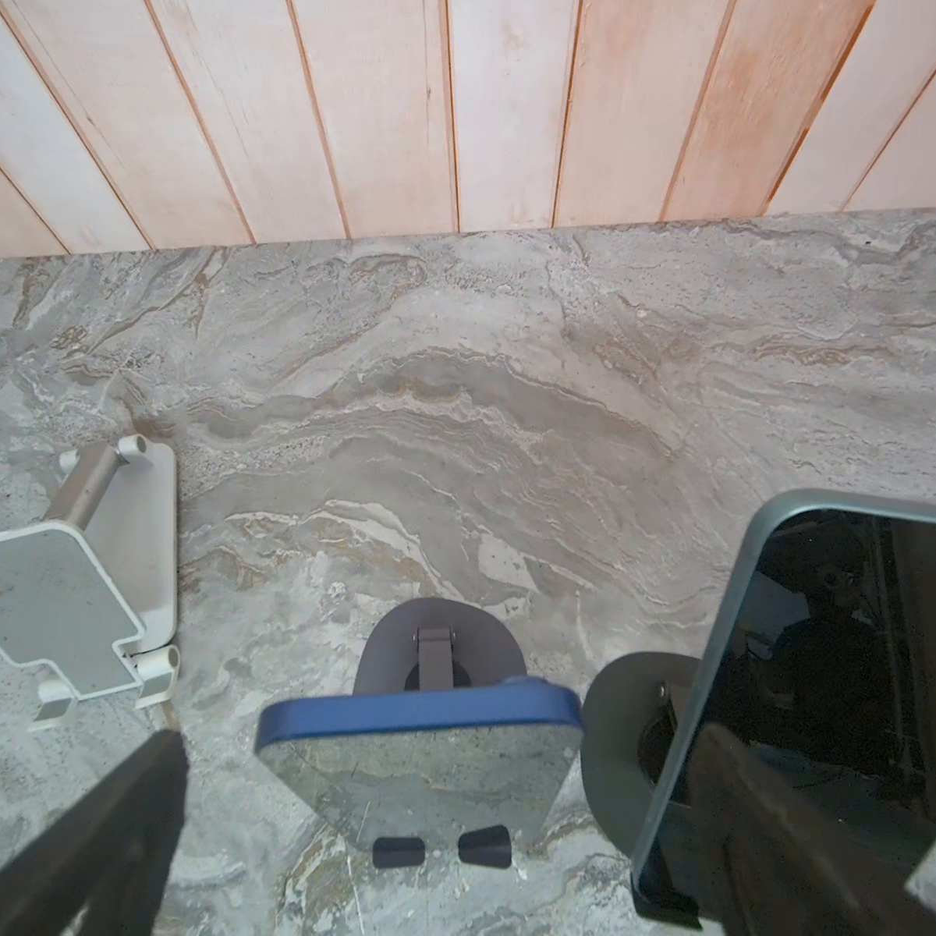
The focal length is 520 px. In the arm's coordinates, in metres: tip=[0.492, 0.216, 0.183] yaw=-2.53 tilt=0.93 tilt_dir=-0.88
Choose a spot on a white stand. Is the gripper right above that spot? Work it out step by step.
White stand: at (65, 590)
Where the gripper would land: (438, 755)
Gap right in the picture ≈ -0.171 m
Gap up in the picture ≈ 0.058 m
Picture right, in the arm's axes = (cos(yaw), sin(yaw)) = (cos(-2.53), sin(-2.53)) = (-0.819, -0.574)
Picture up, in the arm's axes = (-sin(yaw), cos(yaw)) = (0.574, -0.819)
Move = gap right * picture right + gap up * picture up = -0.171 * (-0.819, -0.574) + 0.058 * (0.574, -0.819) = (0.173, 0.051) m
Goal = tip + move = (0.492, 0.216) + (0.173, 0.051) = (0.665, 0.267) m
Length of the move = sqrt(0.173^2 + 0.051^2) = 0.180 m
Lined up (within 0.02 m)? 0.180 >= 0.02, so no
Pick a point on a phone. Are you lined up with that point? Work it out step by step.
Phone: at (902, 618)
Where the gripper would land: (438, 755)
Gap right in the picture ≈ 0.107 m
Gap up in the picture ≈ 0.025 m
Picture right, in the arm's axes = (cos(yaw), sin(yaw)) = (cos(-2.53), sin(-2.53)) = (-0.819, -0.574)
Picture up, in the arm's axes = (-sin(yaw), cos(yaw)) = (0.574, -0.819)
Move = gap right * picture right + gap up * picture up = 0.107 * (-0.819, -0.574) + 0.025 * (0.574, -0.819) = (-0.073, -0.082) m
Goal = tip + move = (0.492, 0.216) + (-0.073, -0.082) = (0.419, 0.134) m
Length of the move = sqrt((-0.073)^2 + (-0.082)^2) = 0.110 m
Lined up (within 0.02 m)? 0.110 >= 0.02, so no
